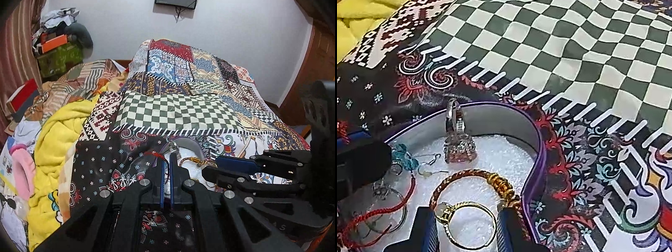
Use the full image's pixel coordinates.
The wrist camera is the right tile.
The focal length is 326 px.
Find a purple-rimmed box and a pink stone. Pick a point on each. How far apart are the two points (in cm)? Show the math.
Purple-rimmed box: pixel (540, 154), depth ≈ 13.6 cm
Pink stone: pixel (459, 149), depth ≈ 15.0 cm
Difference across the image ≈ 3.5 cm
Depth difference = 15.0 - 13.6 = 1.4 cm
Straight-line distance = sqrt(difference across the image^2 + depth difference^2) = sqrt(3.5^2 + 1.4^2) = 3.8 cm
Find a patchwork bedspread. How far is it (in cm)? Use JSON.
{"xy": [603, 43], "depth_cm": 18.6}
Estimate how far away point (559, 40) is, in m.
0.195
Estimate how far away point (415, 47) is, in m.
0.230
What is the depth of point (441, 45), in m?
0.216
